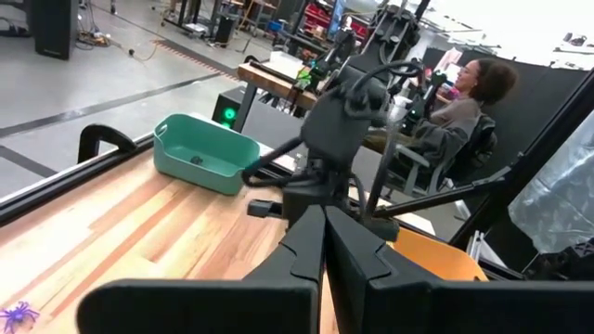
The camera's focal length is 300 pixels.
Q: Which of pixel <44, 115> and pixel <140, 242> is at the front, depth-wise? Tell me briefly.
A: Pixel <140, 242> is in front.
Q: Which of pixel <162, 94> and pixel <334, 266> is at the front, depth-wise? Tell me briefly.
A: Pixel <334, 266> is in front.
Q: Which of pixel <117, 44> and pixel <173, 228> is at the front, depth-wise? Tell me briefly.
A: Pixel <173, 228> is in front.
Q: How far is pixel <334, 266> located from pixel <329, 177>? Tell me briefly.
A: approx 9.9in
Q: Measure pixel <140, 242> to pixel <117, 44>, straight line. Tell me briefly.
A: It's about 169.8in.
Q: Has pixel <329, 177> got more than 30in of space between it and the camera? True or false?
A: false
